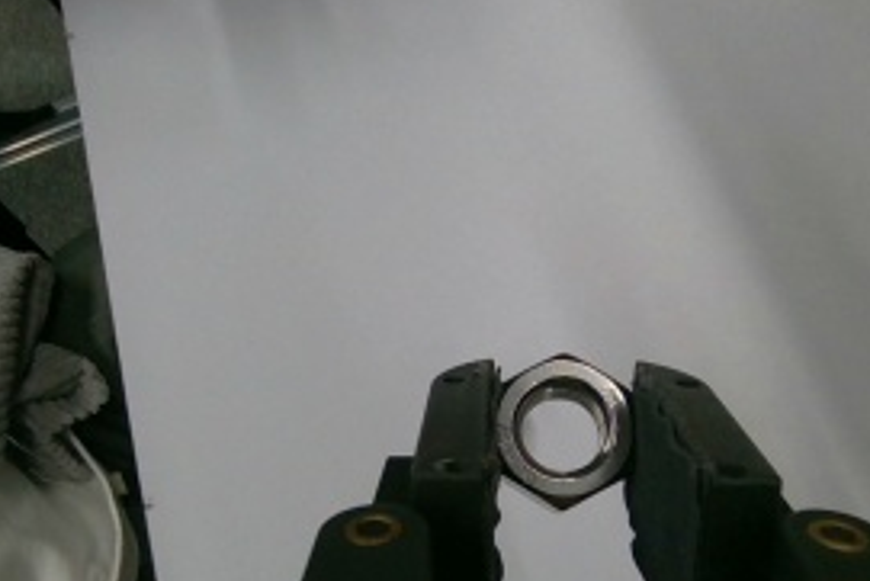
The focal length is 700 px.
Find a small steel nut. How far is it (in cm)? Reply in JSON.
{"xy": [563, 377], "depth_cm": 11.1}
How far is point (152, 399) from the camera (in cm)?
22.9
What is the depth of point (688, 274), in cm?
21.1
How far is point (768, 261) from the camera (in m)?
0.21
